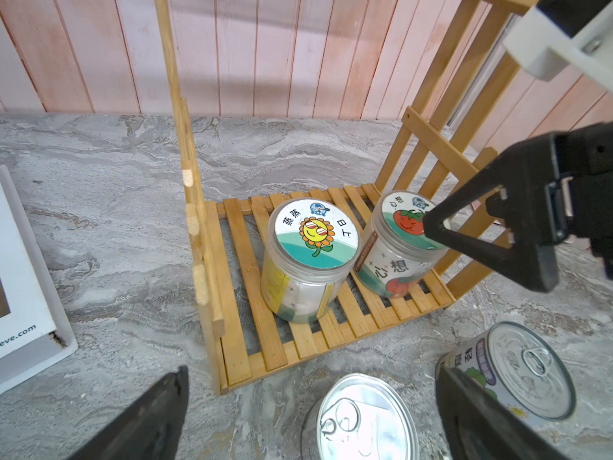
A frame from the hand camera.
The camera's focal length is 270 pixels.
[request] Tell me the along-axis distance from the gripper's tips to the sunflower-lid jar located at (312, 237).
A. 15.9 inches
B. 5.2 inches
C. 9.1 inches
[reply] B
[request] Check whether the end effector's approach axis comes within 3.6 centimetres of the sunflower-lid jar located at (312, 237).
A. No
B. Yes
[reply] B
